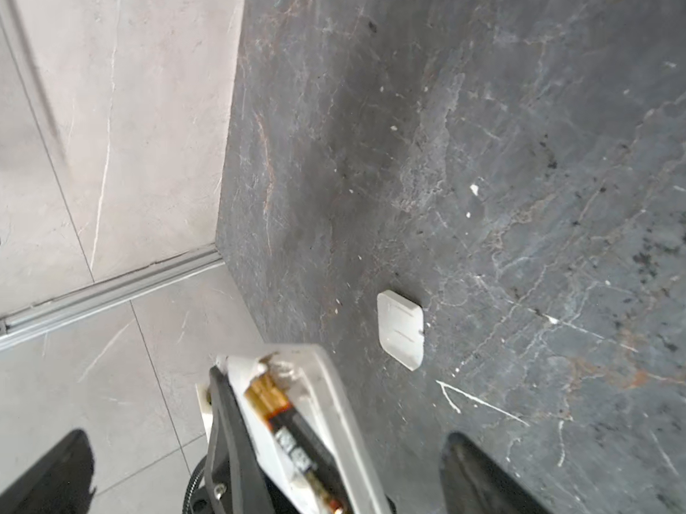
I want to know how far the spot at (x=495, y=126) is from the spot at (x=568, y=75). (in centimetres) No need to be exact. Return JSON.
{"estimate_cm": 4}
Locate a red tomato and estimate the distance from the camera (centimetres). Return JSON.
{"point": null, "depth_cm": null}
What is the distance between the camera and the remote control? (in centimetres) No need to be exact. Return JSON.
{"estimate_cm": 11}
